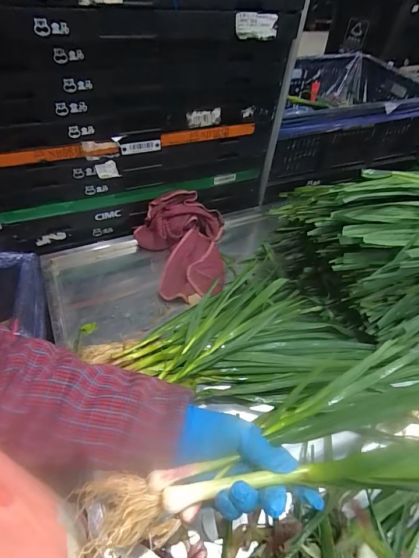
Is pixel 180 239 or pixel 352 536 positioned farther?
pixel 180 239

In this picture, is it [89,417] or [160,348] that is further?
[160,348]

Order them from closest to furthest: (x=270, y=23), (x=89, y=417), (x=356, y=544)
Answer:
(x=89, y=417), (x=356, y=544), (x=270, y=23)

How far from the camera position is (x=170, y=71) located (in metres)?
0.615

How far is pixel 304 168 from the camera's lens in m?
0.995

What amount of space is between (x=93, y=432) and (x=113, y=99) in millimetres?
547

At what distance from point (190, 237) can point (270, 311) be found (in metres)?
0.274

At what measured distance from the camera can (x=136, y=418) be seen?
33.4 centimetres

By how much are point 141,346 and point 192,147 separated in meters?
0.429

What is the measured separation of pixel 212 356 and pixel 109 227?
0.402m

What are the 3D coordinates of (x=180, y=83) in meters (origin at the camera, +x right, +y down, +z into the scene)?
(-0.055, -0.362, 0.640)

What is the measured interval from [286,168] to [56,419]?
2.809 feet

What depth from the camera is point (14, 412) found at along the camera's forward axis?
0.311 metres

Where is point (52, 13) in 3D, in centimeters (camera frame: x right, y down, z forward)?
(-22.0, -37.2, 48.2)

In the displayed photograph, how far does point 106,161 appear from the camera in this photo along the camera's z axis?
683mm

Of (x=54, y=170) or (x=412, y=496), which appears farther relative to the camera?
(x=54, y=170)

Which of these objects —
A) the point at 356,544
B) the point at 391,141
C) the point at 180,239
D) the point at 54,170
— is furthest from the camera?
the point at 391,141

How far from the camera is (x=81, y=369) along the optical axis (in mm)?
344

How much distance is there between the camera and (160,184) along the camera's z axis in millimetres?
776

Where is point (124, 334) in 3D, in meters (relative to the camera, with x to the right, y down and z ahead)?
(-0.161, 0.106, 0.655)

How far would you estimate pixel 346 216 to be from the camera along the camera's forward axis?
22.99 inches

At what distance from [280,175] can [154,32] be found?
502mm

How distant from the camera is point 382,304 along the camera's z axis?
624 millimetres
